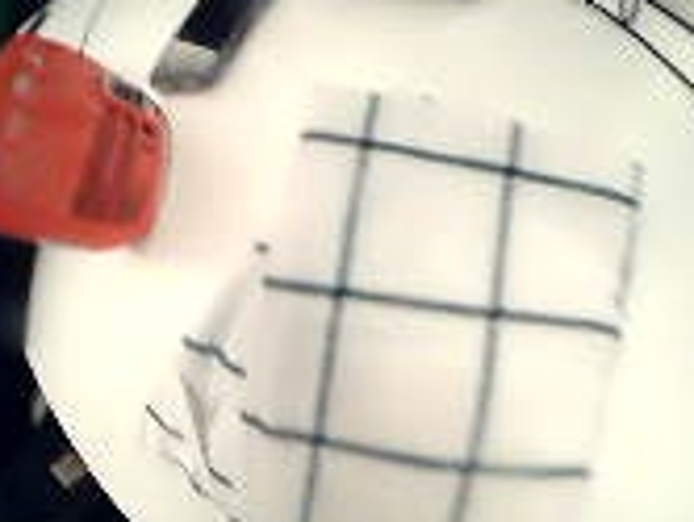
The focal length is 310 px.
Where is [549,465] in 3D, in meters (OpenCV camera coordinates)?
(0.088, 0.088, 0.101)

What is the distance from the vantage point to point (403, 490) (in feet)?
0.388

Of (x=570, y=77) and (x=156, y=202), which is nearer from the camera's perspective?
(x=570, y=77)

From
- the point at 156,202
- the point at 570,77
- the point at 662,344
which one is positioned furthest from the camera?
the point at 156,202

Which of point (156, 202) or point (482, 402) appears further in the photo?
point (156, 202)

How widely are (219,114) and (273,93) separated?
1.61 inches

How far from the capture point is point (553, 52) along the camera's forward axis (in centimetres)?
14.3

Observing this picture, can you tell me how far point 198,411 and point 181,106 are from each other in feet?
0.699

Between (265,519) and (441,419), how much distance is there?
11.5 centimetres

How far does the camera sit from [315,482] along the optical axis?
13.1cm

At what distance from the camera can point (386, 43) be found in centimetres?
17.5

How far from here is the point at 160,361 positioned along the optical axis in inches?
6.86

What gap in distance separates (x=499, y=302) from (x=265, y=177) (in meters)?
0.137

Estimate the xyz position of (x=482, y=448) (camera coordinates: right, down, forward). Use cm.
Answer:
(5.8, 8.1, 11.2)

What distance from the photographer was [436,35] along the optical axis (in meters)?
0.167

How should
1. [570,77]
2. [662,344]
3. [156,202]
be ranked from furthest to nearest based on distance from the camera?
1. [156,202]
2. [570,77]
3. [662,344]

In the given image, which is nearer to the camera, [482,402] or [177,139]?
[482,402]

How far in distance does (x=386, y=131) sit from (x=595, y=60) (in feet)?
0.444

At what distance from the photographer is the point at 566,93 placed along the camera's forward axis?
0.443 feet

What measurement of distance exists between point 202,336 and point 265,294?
0.154 ft

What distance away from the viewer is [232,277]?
0.168 metres

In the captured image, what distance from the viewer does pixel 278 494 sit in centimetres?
13.5

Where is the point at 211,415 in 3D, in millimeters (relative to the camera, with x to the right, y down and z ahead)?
(-78, 83, 156)
